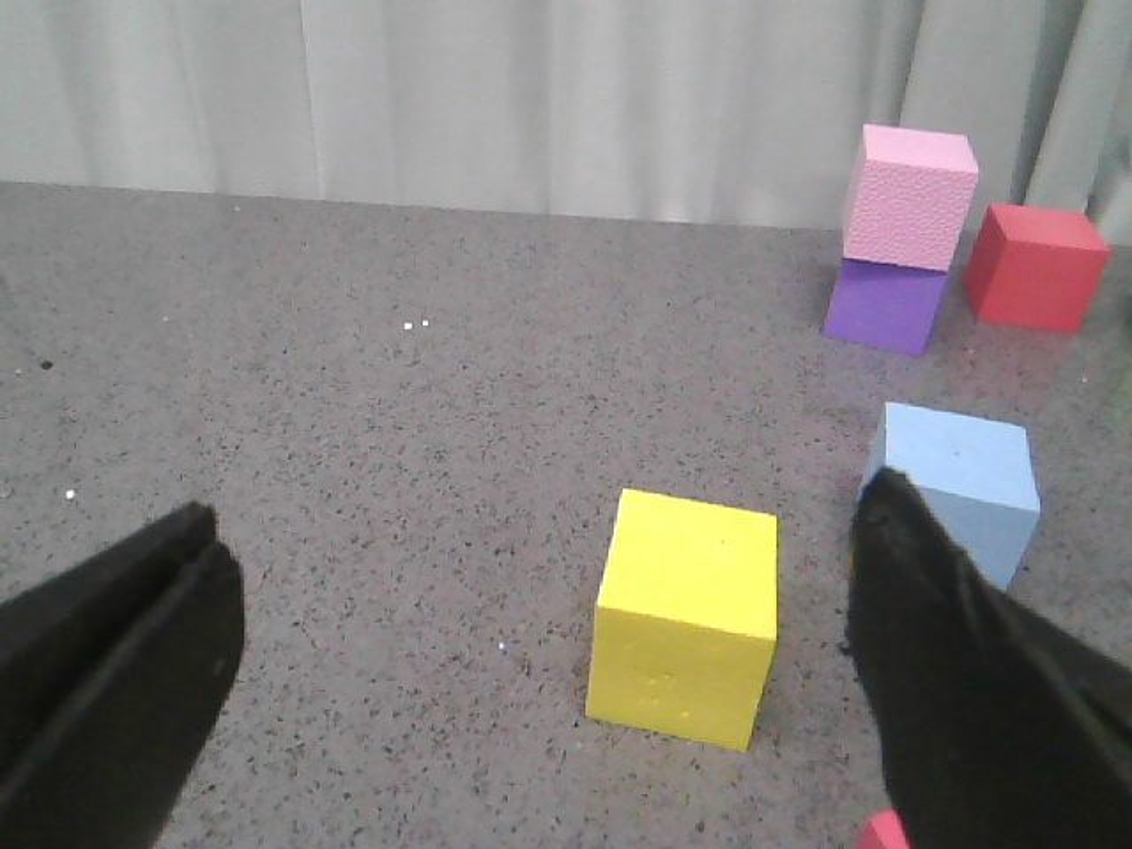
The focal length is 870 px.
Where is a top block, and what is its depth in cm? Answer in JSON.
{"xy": [913, 181], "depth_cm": 48.4}
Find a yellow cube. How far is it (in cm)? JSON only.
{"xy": [685, 618], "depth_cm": 28.8}
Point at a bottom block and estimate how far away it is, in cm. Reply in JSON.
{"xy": [881, 305], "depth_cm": 53.5}
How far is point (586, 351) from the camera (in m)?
0.54
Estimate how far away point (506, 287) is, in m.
0.60
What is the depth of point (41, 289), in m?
0.57
